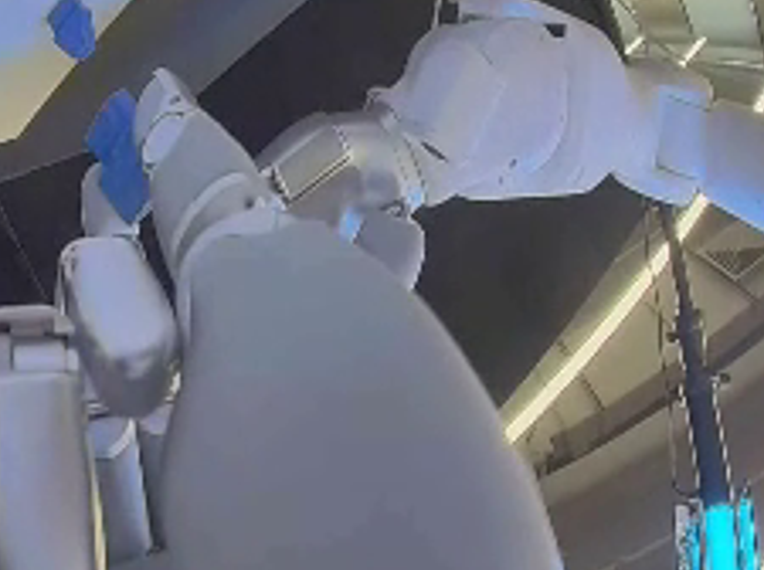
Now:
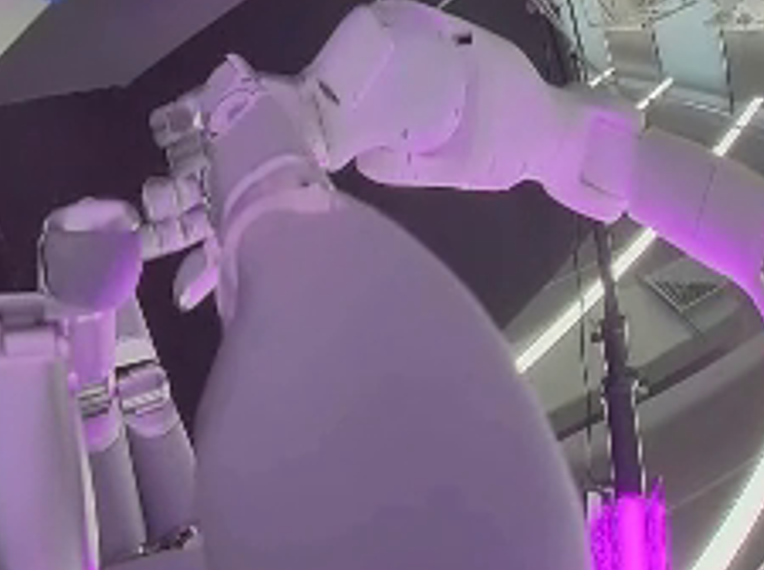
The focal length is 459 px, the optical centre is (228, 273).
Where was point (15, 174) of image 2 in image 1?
[57, 231]
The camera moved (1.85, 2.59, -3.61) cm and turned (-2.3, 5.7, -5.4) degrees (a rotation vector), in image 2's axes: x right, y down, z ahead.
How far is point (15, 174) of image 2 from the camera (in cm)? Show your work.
Same point in image 1: (57, 231)
Lens distortion: too large to triangulate
Estimated depth ≈ 95.5 cm
